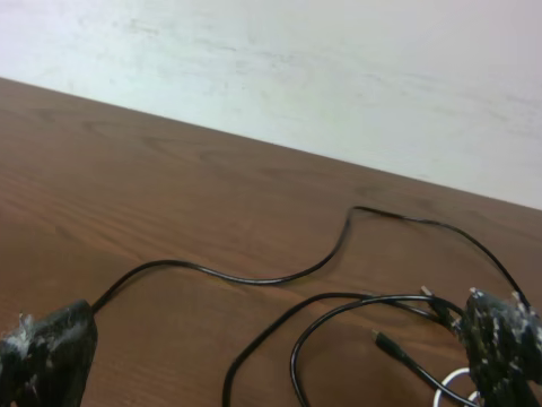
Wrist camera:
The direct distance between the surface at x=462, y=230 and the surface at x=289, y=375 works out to 13.0 in.
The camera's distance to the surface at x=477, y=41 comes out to 18.7 in.
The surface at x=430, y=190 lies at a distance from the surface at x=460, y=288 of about 8.5 in.
